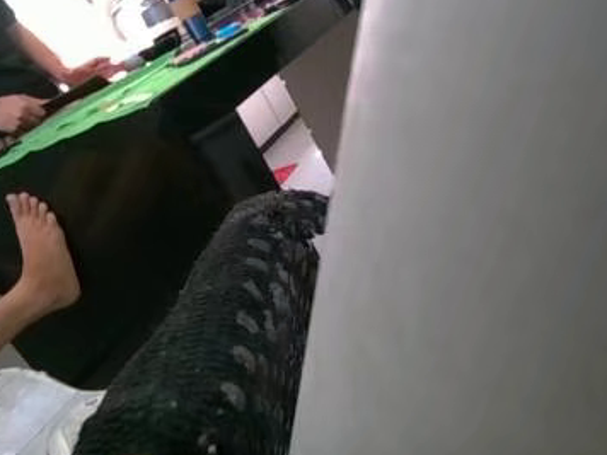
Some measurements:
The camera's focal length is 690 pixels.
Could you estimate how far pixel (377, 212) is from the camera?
~2.2 in
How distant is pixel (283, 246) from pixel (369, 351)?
~1.0 in
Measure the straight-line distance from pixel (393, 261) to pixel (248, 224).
~1.3 in
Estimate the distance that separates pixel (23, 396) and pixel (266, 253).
~11.0 in
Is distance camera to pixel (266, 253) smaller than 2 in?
no
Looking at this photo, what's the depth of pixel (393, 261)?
~2.1 in
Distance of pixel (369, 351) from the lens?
~2.3 in
